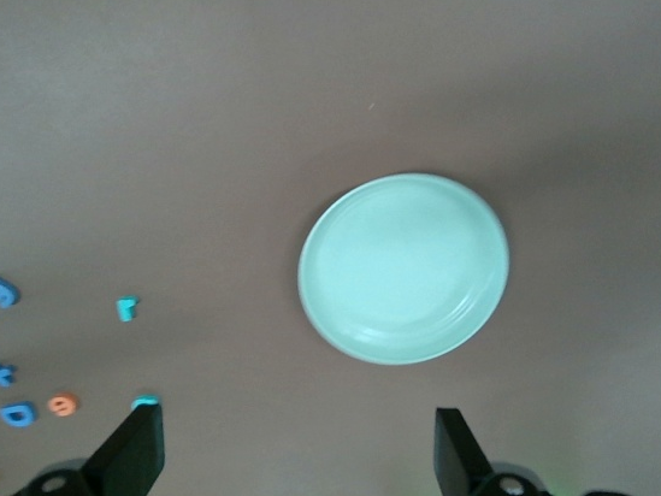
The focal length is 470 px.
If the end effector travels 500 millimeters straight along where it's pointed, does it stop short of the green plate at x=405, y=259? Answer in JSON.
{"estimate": false}

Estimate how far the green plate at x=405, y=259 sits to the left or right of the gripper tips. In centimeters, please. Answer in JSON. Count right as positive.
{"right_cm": 8.4}

